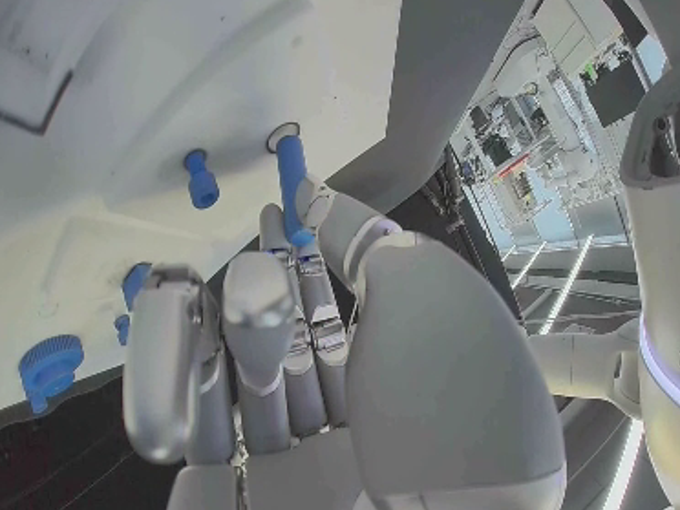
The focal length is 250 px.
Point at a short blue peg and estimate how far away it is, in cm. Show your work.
Pixel: (201, 176)
Endpoints: (194, 151), (208, 208)
Apparent size = √((208 - 194)² + (208 - 151)²) = 59 px
True size ≈ 2.3 cm
Depth = focal length × true size / apparent size = 250 × 2.3 / 59 = 9.7 cm
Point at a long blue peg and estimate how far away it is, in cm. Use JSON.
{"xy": [289, 180], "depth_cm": 12.2}
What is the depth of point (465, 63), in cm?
19.0
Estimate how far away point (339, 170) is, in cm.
23.4
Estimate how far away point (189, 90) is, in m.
0.067
